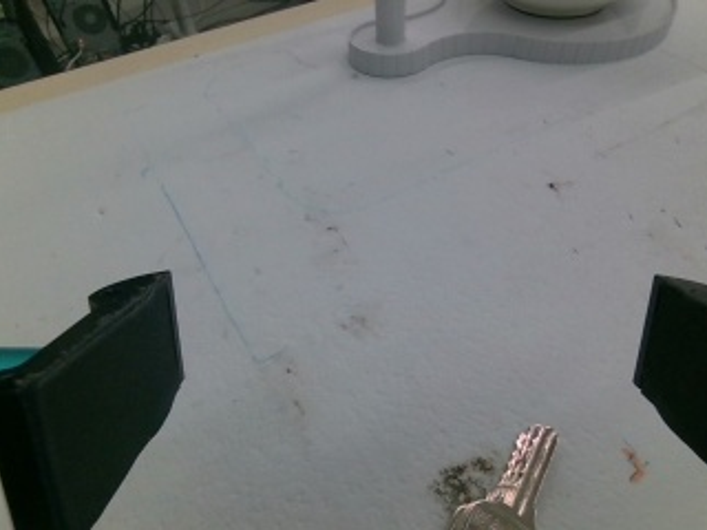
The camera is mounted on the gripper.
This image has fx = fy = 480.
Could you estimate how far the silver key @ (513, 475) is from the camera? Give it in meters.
It's 0.153 m away.
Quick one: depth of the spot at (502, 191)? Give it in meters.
The spot at (502, 191) sits about 0.242 m away.
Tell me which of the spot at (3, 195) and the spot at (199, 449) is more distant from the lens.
The spot at (3, 195), by depth.
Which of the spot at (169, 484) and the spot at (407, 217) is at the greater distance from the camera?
The spot at (407, 217) is the more distant one.
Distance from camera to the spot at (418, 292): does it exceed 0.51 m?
No.
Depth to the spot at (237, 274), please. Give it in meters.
I'd estimate 0.215 m.
